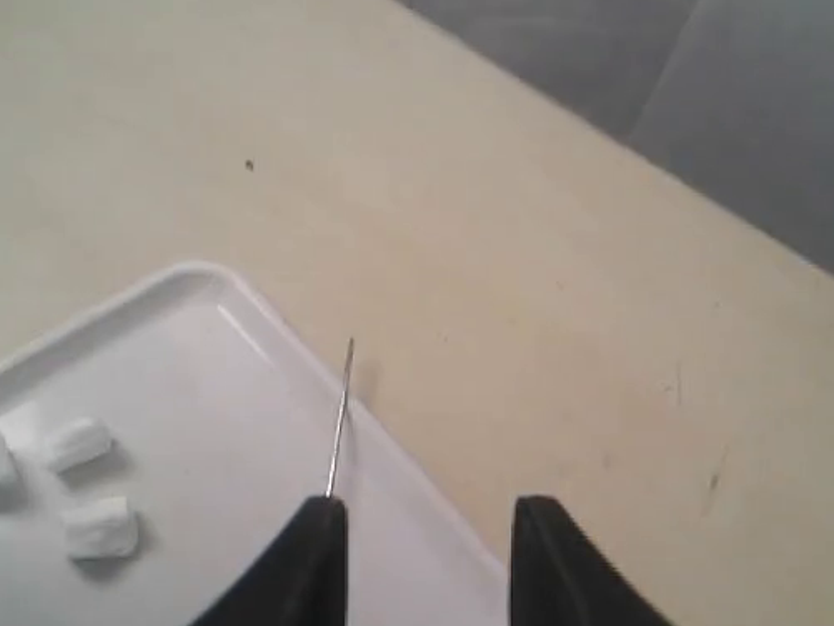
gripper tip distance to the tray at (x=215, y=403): 30 cm
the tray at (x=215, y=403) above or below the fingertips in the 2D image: Above
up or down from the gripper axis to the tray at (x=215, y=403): Down
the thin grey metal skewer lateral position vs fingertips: Left by 4 cm
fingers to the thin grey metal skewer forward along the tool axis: 26 cm
